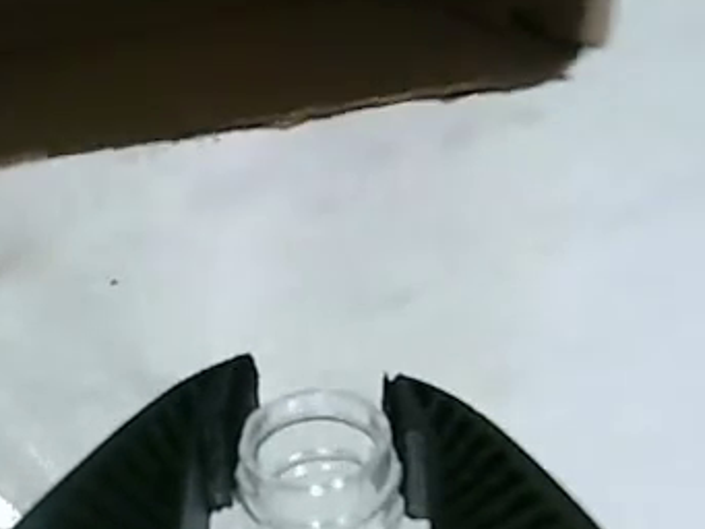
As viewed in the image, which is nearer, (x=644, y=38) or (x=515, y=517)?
(x=515, y=517)

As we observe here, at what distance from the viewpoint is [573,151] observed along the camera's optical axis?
19.1 centimetres

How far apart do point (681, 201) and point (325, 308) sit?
8.0 centimetres

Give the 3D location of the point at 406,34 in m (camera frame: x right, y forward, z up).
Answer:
(0.009, 0.156, 0.038)

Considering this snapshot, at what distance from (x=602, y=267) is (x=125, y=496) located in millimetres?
130

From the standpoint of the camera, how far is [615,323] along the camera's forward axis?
0.21 metres

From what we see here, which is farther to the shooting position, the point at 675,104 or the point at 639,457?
the point at 639,457

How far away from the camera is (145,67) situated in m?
0.15

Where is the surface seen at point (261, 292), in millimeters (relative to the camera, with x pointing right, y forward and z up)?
(-18, 188, -6)

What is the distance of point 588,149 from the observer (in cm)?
19.2

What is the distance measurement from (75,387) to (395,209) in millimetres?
73

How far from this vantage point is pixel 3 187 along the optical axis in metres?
0.17

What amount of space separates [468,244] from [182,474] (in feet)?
0.33

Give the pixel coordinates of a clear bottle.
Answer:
(321, 478)

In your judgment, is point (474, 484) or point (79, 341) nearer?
point (474, 484)

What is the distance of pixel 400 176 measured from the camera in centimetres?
18.5

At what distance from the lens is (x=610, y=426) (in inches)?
8.73

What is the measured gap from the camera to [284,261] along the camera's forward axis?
0.612 ft
